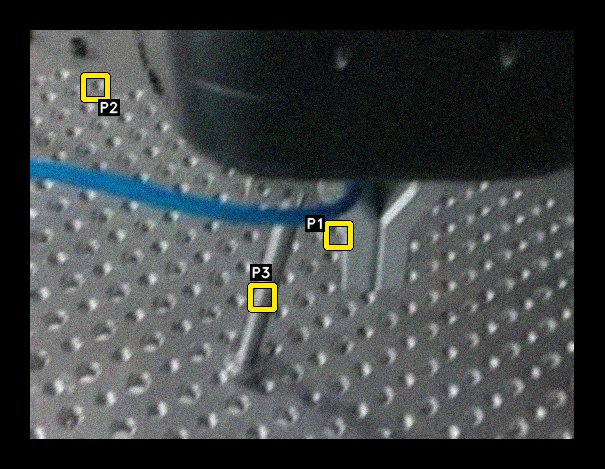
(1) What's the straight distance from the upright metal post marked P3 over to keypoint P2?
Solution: 19.6 cm
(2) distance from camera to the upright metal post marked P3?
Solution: 27.7 cm
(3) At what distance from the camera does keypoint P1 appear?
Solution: 37.4 cm
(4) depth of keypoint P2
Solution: 41.1 cm
